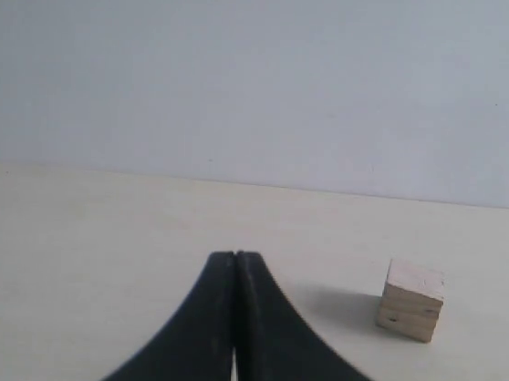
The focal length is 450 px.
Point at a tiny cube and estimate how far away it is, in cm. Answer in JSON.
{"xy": [411, 302], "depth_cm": 41.7}
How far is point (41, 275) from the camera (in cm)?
45.8
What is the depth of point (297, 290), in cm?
47.5
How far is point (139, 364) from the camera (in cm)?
6.8
